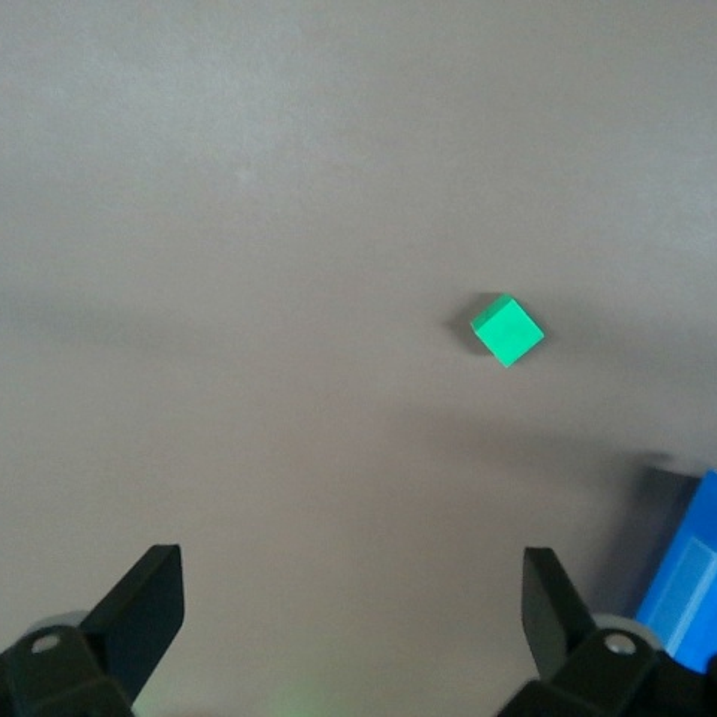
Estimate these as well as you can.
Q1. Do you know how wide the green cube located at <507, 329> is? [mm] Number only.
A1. 35

